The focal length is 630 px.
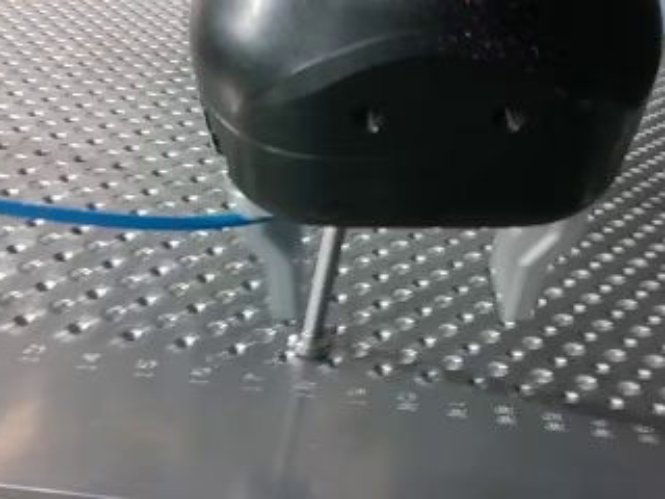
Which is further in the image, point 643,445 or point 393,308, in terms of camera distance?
point 393,308

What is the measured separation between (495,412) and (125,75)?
331 millimetres

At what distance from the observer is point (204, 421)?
0.22 m

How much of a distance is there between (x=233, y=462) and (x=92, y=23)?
407mm

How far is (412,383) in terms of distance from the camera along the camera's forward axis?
25.3 centimetres

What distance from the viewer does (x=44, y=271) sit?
269 millimetres

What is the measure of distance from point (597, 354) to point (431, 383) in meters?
0.09

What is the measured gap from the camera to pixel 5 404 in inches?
8.44

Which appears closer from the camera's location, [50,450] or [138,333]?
[50,450]

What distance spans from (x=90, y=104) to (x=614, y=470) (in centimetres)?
34.5

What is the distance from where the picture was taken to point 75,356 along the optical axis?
9.28 inches

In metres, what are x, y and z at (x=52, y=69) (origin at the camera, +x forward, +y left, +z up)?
(0.423, 0.182, 0.117)

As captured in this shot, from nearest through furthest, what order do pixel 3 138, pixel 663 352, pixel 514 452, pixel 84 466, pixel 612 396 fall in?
pixel 84 466 → pixel 514 452 → pixel 612 396 → pixel 663 352 → pixel 3 138

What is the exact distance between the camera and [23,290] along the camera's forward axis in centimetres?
25.8

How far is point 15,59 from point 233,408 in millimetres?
319

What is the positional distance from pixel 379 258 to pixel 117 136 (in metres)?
0.17

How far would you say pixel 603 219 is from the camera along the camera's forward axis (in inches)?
15.31

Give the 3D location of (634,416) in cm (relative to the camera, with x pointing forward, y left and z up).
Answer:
(25.8, -12.6, -7.0)

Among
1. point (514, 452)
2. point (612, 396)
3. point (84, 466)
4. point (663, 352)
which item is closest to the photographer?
point (84, 466)

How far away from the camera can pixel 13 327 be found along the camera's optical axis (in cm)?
24.2

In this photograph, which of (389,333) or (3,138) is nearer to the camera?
(389,333)

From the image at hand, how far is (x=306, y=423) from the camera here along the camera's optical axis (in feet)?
0.75

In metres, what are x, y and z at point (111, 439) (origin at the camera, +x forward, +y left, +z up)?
(0.210, 0.073, -0.063)
